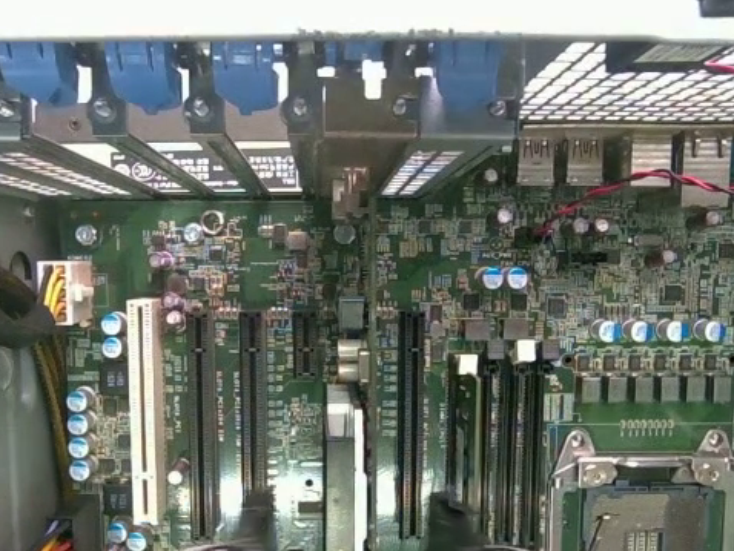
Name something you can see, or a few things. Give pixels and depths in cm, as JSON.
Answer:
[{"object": "green motherboard", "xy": [602, 296], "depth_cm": 24.3}]

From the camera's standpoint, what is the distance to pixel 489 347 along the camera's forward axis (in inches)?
8.77

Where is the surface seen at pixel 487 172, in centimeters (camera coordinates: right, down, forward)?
(4.4, -3.8, 22.9)

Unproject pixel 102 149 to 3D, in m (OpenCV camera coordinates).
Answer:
(-0.065, -0.031, 0.146)

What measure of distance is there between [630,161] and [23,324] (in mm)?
206

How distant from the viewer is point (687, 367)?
24.4cm

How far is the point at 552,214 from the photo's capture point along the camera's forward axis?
24.1 cm

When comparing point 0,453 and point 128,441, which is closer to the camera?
point 0,453

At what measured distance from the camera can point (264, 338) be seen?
9.17 inches

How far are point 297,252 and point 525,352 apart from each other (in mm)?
93

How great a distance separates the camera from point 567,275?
24.2 centimetres

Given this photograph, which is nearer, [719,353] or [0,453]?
[0,453]

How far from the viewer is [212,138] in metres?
0.132

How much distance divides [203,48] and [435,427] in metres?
0.169

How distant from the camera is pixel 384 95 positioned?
12.7 centimetres

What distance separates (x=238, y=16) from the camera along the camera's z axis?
8.4 centimetres

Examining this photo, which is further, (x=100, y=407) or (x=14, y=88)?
(x=100, y=407)

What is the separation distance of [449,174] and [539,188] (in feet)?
0.242
